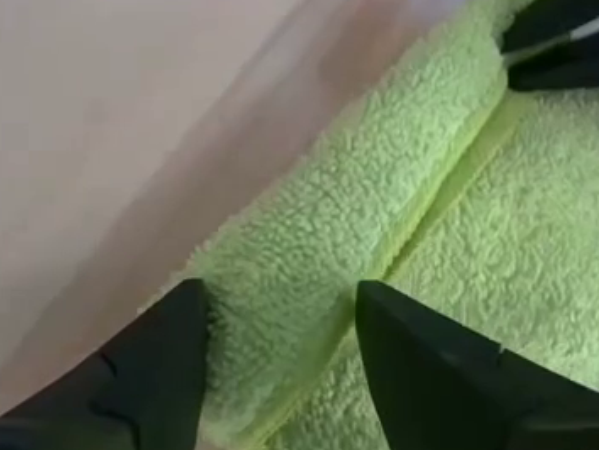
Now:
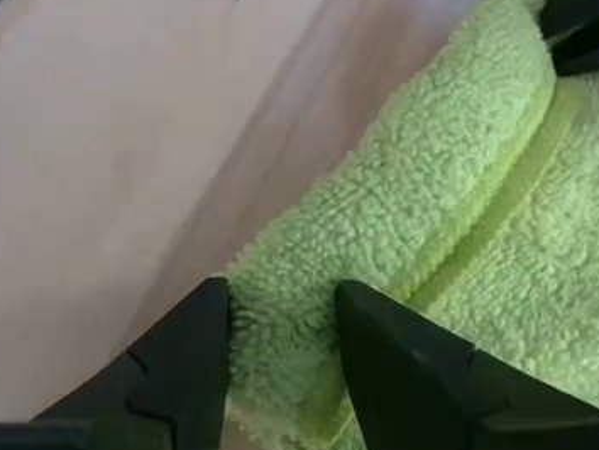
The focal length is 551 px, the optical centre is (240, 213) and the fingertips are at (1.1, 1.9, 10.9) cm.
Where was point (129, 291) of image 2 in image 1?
[62, 274]
